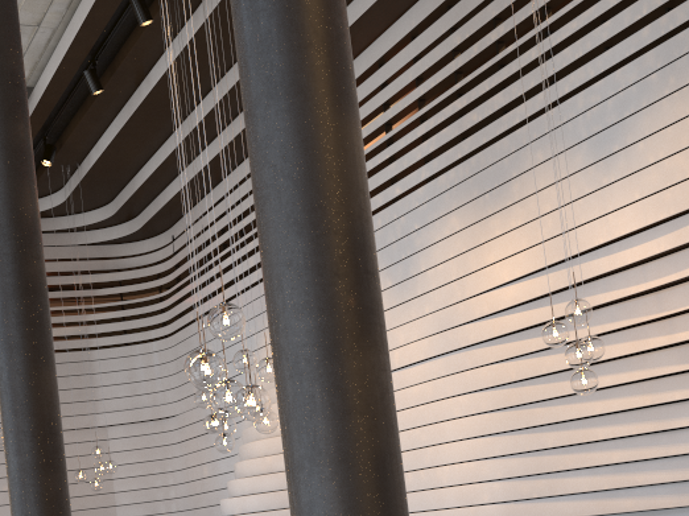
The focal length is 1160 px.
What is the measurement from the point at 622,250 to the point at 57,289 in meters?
14.6

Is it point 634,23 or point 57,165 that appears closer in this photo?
point 634,23

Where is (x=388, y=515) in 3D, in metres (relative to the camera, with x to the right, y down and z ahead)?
(0.13, 0.79, 3.50)

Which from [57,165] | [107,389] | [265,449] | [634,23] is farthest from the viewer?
[107,389]

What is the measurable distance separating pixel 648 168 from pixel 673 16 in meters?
0.89

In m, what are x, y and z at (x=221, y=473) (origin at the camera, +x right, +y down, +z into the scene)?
(-1.50, 2.59, 13.95)

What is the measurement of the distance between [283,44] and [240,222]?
9814mm

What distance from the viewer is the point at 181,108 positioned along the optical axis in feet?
41.9

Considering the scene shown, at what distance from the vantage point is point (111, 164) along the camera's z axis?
46.9 feet

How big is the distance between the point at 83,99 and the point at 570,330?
271 inches

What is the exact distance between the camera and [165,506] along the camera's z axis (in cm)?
1534

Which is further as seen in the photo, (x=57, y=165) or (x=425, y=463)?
(x=57, y=165)

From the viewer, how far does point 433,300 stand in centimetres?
962

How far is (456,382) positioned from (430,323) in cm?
57

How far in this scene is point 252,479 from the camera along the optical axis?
11282mm

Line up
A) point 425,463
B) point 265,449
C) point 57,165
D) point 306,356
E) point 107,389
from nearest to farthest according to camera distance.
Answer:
point 306,356 < point 425,463 < point 265,449 < point 57,165 < point 107,389

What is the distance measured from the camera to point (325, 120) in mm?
3744

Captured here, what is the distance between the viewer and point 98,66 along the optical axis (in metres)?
12.3

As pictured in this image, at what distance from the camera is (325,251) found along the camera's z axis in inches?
143

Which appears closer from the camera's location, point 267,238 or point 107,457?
point 267,238

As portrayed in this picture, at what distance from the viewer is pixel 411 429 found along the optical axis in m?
9.93

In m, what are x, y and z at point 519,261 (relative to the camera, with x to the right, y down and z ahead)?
(1.28, 0.03, 8.56)

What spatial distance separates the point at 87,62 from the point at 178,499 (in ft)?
19.6
